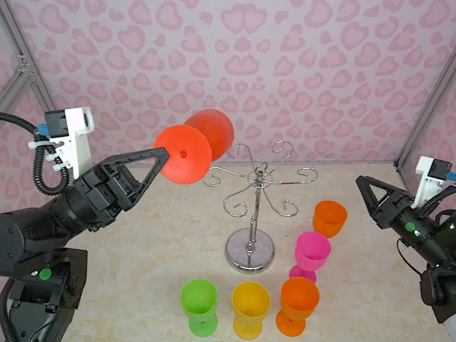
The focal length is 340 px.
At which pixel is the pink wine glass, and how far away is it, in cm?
(312, 250), 87.6 cm
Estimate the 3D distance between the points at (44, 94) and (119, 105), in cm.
21.3
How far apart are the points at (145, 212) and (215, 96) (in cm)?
43.2
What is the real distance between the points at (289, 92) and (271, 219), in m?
0.400
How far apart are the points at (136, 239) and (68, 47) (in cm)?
57.6
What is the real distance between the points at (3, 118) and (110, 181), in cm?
15.1
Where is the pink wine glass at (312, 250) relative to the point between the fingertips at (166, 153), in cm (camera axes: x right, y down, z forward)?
30.5, 20.0, 44.8
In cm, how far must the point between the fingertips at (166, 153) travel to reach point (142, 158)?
3.0
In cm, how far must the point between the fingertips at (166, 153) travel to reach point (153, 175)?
3.2
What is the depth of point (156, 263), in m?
0.980
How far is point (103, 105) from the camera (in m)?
1.069
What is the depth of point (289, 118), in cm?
112.3
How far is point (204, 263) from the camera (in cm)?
98.2
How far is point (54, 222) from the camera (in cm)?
40.5
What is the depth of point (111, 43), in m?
0.930
